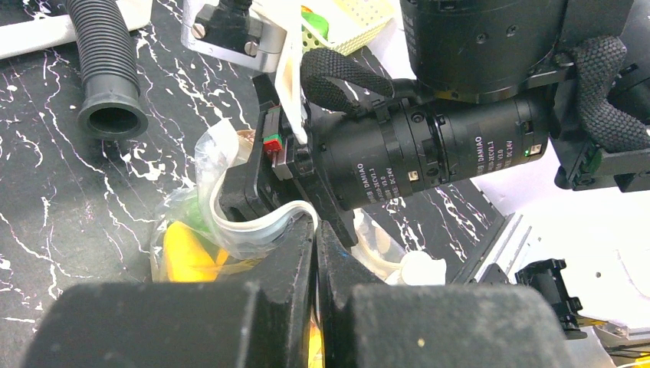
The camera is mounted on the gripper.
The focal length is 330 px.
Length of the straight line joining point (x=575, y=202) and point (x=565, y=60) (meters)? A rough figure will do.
0.64
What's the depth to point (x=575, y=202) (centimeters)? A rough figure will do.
62
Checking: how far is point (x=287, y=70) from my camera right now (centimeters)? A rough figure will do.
14
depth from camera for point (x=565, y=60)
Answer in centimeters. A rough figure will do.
13
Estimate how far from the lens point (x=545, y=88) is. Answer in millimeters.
143
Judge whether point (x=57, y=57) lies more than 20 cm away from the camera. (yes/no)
Yes
